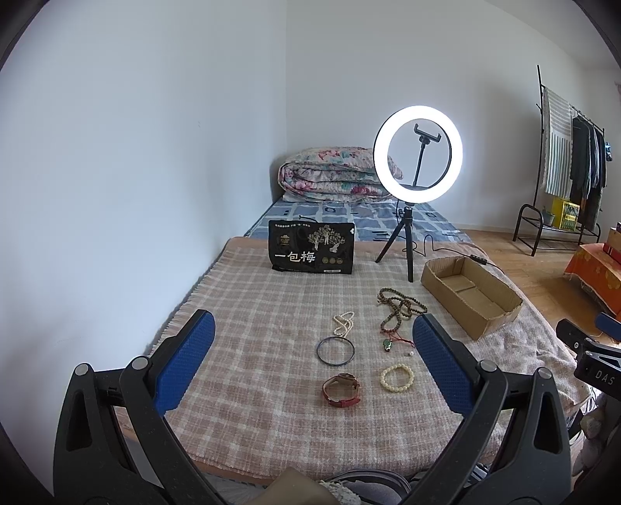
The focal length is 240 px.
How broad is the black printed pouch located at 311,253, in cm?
Somewhere near 14.3 centimeters.
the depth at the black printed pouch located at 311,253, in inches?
Close to 25.9 inches.
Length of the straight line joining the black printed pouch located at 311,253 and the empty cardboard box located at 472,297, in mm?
Roughly 461 millimeters.
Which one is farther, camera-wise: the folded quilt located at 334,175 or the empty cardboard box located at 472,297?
the folded quilt
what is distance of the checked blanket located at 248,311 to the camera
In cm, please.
Roughly 51.4 centimeters.
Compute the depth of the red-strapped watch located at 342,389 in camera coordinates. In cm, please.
The camera is 33.9 centimeters from the red-strapped watch located at 342,389.
